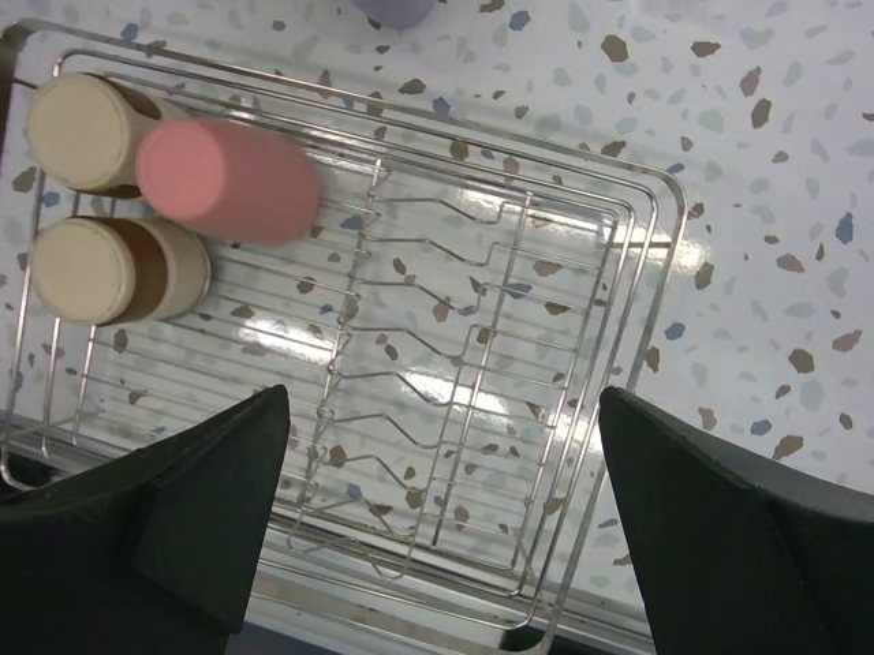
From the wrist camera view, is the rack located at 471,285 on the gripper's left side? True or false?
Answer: false
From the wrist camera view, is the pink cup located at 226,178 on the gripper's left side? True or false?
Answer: true
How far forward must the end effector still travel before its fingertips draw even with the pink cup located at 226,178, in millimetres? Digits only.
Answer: 161
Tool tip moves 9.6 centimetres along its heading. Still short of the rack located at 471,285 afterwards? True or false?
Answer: true
